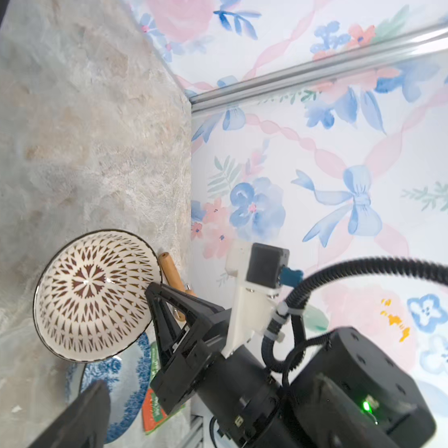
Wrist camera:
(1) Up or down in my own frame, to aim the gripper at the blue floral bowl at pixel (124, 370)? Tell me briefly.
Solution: The gripper should go down.
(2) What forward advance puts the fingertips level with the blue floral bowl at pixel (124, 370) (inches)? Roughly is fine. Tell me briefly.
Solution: 7 in in the pointing direction.
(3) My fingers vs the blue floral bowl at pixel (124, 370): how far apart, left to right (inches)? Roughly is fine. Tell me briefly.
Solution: Maybe 5 in left.
